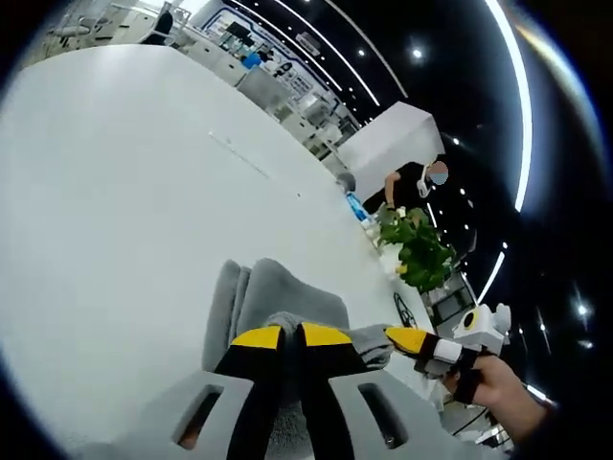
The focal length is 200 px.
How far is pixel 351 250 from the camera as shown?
507 mm

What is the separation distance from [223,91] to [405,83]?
405.0cm

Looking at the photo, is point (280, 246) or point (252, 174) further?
point (252, 174)

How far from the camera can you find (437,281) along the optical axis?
616mm

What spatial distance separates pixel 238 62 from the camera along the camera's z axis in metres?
1.708

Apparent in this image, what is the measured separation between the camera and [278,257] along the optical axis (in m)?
0.256

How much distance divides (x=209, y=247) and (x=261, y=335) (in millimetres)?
117

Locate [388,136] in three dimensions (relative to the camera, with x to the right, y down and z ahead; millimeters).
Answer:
(1430, -1560, 2823)

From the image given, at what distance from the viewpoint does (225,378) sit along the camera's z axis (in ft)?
0.178

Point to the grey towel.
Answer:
[277,299]

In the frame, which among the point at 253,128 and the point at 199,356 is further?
the point at 253,128

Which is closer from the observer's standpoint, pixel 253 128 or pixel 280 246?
pixel 280 246

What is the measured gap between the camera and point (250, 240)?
0.234 metres

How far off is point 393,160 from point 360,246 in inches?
110.28

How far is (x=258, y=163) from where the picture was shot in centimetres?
37.2

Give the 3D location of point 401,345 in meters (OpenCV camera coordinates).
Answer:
(0.113, 0.127, 0.180)

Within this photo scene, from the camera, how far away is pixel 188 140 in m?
0.237

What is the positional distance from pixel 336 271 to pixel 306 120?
2592 mm

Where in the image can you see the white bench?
(104, 193)
